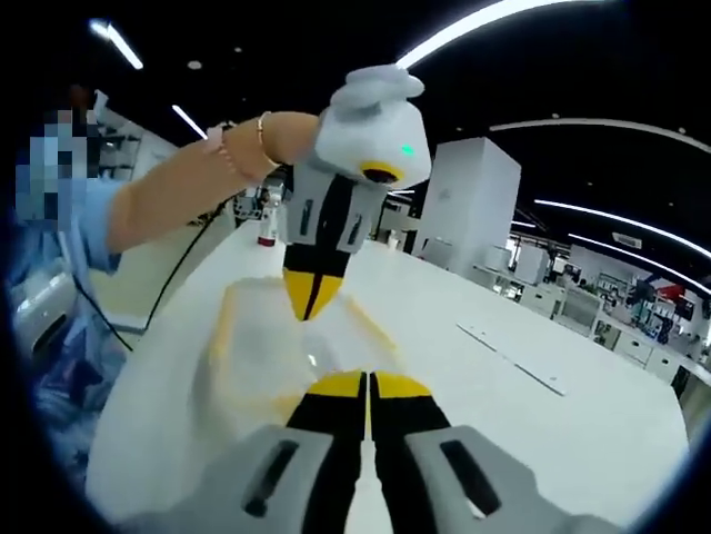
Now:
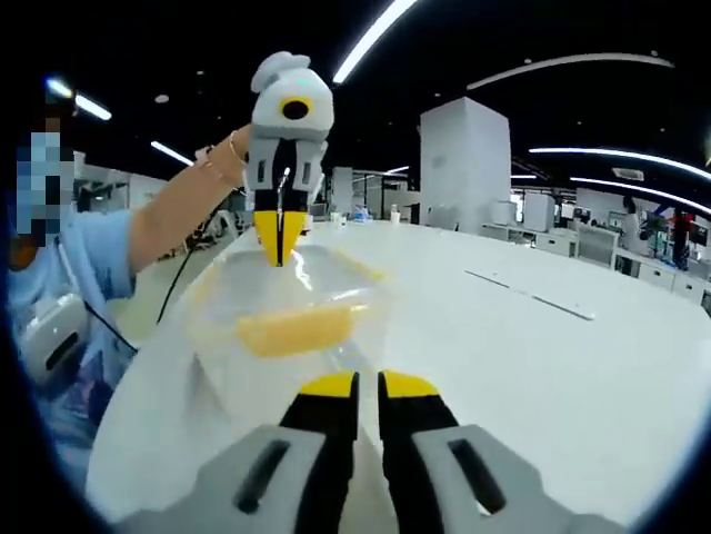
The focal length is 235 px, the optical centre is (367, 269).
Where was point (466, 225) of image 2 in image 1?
[458, 263]
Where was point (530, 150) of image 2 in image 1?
[535, 201]
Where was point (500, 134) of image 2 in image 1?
[510, 179]
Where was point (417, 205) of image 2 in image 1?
[413, 232]
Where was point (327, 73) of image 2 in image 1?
hidden
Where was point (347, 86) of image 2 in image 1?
hidden
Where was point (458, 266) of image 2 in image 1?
[449, 317]
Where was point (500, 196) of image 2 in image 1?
[497, 242]
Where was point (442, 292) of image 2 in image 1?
[434, 347]
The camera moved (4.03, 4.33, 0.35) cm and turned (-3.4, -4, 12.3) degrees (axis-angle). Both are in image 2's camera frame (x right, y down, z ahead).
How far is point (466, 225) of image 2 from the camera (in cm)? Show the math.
In image 1: (458, 263)
Lens distortion: small
Without the rotation = (458, 263) rotated by (3.4, 4, -12.3) degrees = (473, 227)
Shift in x = 473 - 466 = 7 px, too small to triangulate
Estimated depth ≈ 285.4 cm
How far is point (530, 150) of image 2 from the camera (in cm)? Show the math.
In image 1: (535, 201)
Lens distortion: too large to triangulate
Estimated depth ≈ 367.2 cm
